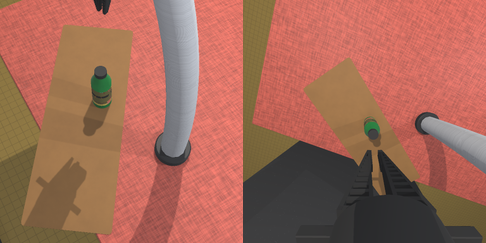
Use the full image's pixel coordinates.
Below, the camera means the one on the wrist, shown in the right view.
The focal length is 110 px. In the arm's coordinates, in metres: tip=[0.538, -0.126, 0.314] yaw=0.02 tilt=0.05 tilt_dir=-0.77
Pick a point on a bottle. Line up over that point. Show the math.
Bottle: pixel (371, 128)
Going straight down, the gripper lands at: (366, 115)
Error right in the image ~ 0.011 m
Error up in the image ~ -0.019 m
Image right, in the arm's axes = (cos(yaw), sin(yaw)) = (cos(0.02), sin(0.02)) = (1.000, 0.020)
Image up, in the arm's axes = (-sin(yaw), cos(yaw)) = (-0.020, 1.000)
Move = error right * image right + error up * image up = 0.011 * (1.000, 0.020) + (-0.019) * (-0.020, 1.000) = (0.011, -0.019) m
Target = tip + move = (0.538, -0.126) + (0.011, -0.019) = (0.549, -0.145) m
Distance to move = sqrt(0.011**2 + (-0.019)**2) = 0.022 m
Lined up before moving (within 0.02 m)? 0.022 >= 0.02, so no
